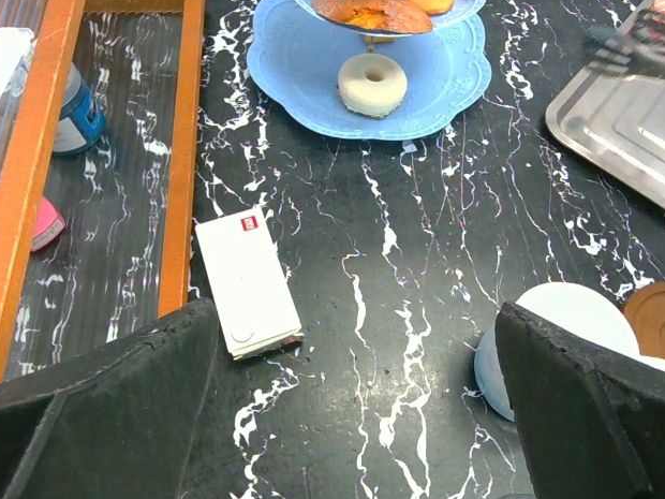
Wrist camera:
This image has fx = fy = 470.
For pixel (x=186, y=328) and pixel (x=53, y=355), whose distance to the camera is larger?
Pixel (x=53, y=355) is farther.
Ranking pixel (x=384, y=46) and pixel (x=235, y=358) by distance from the camera, which comes out farther?
Pixel (x=384, y=46) is deeper.
Depth reading at pixel (x=534, y=223)?
42.5 centimeters or so.
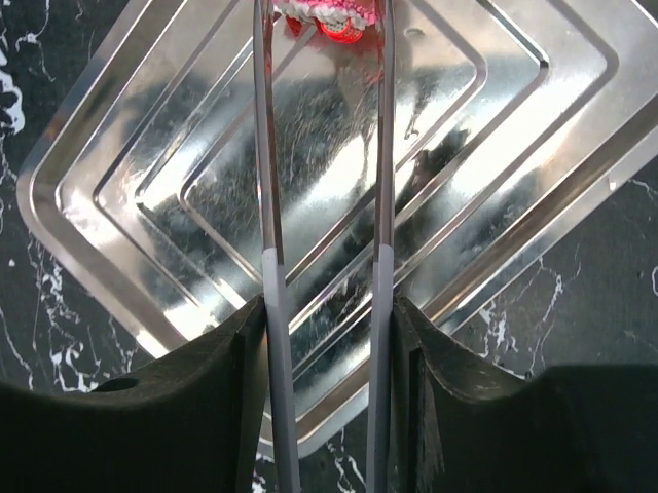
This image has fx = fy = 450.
For pixel (x=188, y=332) and pixel (x=509, y=192), whose distance to the camera is larger?
Pixel (x=188, y=332) is farther.
Ranking pixel (x=121, y=428) and pixel (x=521, y=199) by distance from the camera, which comes out farther?
Pixel (x=521, y=199) is deeper.
Depth reading at pixel (x=42, y=339)?
32.7 centimeters or so.
